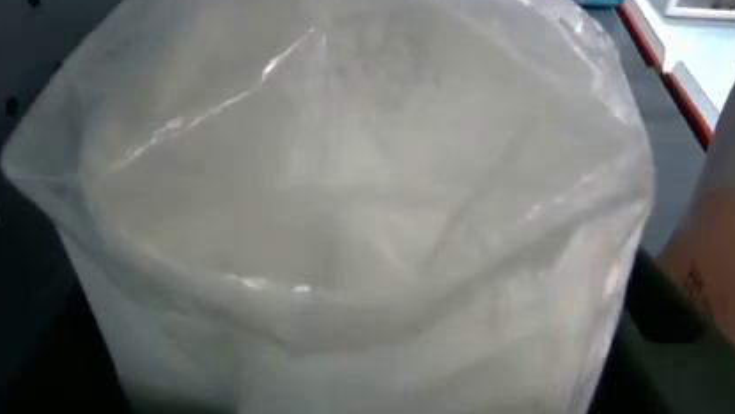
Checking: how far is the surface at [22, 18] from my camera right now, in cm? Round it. I'd say 20 cm.
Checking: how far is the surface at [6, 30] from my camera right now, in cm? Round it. I'd say 19 cm.
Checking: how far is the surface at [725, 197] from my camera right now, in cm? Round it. I'd say 21 cm.
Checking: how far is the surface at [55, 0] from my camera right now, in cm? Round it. I'd say 21 cm.
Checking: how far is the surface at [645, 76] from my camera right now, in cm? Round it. I'd say 46 cm.
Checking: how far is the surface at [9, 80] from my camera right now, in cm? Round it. I'd say 19 cm.
